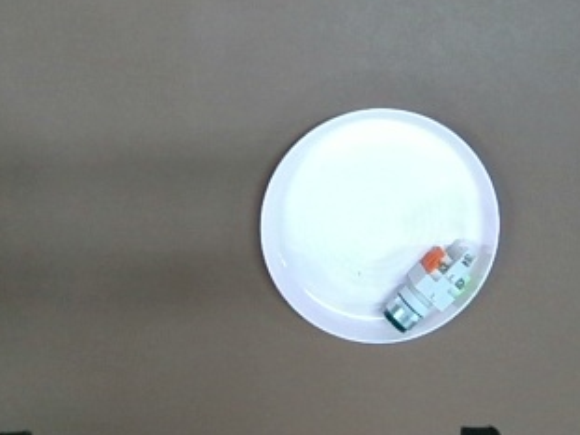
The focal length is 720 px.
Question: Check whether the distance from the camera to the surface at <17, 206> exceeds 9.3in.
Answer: yes

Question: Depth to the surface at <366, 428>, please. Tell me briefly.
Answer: The camera sees the surface at <366, 428> at a depth of 23.8in.

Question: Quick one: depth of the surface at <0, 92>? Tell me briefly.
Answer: The surface at <0, 92> sits 21.9in from the camera.

